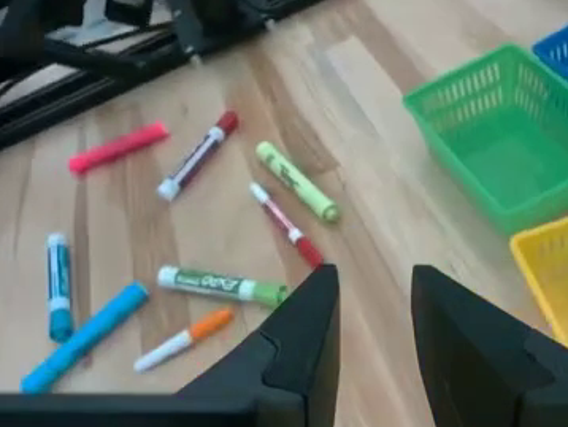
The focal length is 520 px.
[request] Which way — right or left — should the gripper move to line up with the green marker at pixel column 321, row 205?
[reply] Left
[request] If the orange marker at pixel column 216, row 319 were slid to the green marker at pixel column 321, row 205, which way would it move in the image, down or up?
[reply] Up
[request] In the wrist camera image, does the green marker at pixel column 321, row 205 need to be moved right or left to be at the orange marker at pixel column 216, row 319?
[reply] Left
